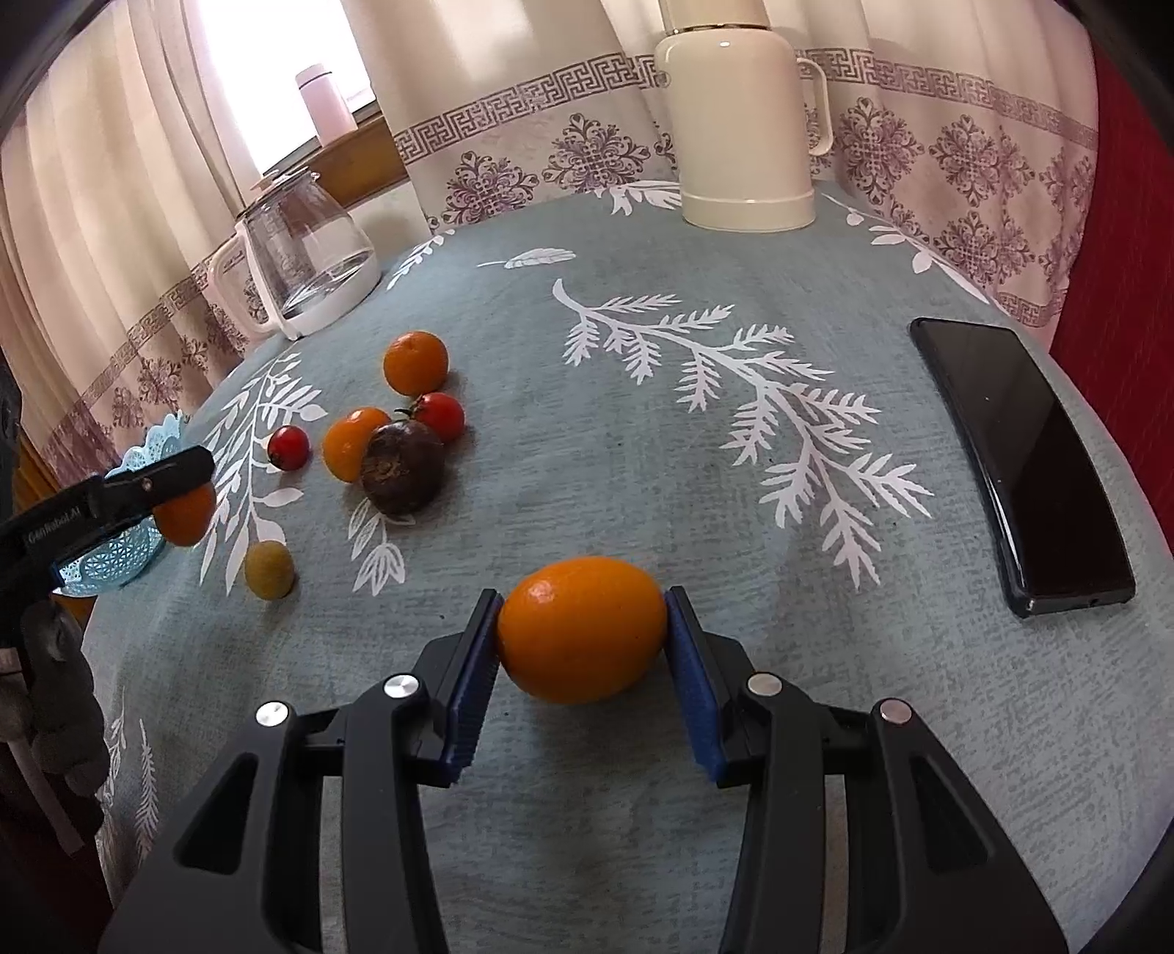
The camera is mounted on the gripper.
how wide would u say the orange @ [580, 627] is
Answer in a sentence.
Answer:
For the orange @ [580, 627], the width is 4.1 centimetres.
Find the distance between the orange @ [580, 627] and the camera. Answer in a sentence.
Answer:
The orange @ [580, 627] lies at roughly 9.9 centimetres from the camera.
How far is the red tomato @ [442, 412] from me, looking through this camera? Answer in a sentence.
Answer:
The range from the camera to the red tomato @ [442, 412] is 20.8 centimetres.
